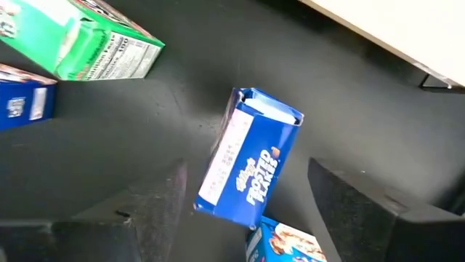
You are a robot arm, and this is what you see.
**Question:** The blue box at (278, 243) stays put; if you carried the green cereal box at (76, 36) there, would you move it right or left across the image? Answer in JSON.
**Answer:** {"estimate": "right"}

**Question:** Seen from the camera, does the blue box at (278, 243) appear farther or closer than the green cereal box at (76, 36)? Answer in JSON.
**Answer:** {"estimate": "farther"}

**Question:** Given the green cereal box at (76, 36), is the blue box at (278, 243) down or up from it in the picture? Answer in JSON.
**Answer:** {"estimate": "down"}

